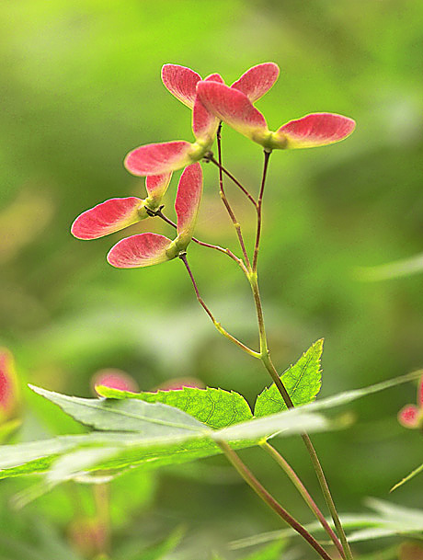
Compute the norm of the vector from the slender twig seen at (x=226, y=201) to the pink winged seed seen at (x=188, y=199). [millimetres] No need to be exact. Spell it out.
seven millimetres
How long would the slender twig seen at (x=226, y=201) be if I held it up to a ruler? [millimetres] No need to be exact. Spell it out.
twenty-seven millimetres
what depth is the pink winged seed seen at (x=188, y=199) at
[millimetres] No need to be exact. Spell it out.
two hundred three millimetres
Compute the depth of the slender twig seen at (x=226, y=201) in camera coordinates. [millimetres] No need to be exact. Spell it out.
two hundred one millimetres
